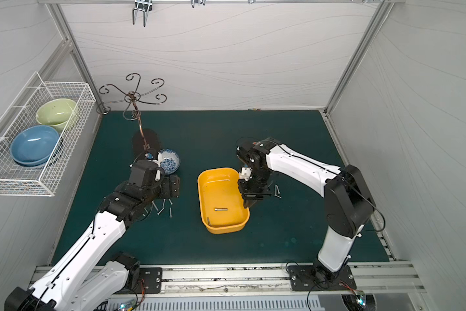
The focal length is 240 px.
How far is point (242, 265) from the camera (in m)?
0.785
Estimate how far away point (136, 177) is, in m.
0.597
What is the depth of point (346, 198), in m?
0.488
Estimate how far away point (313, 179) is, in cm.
53.1
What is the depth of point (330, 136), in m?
1.148
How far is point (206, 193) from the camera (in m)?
0.937
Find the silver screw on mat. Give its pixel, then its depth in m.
(163, 206), 0.909 m
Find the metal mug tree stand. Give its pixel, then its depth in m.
(133, 111), 0.928 m
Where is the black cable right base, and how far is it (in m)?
(289, 261), 0.763 m
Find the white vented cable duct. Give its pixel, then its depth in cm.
(271, 303), 71.7 cm
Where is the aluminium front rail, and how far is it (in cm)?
(211, 279), 76.7 cm
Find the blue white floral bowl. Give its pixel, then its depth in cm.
(170, 160), 102.8 cm
